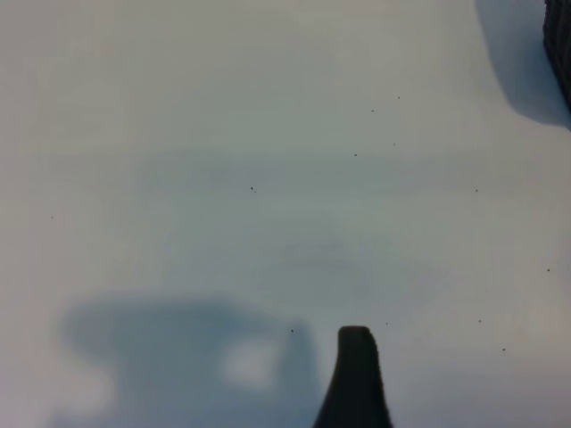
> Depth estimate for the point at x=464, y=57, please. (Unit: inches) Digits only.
16.5
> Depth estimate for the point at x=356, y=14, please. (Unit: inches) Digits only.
17.6
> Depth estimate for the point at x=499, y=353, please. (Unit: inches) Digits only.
11.4
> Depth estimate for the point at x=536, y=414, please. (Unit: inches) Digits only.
10.8
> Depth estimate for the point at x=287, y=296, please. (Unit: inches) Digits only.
12.1
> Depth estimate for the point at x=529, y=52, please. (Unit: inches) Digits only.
16.7
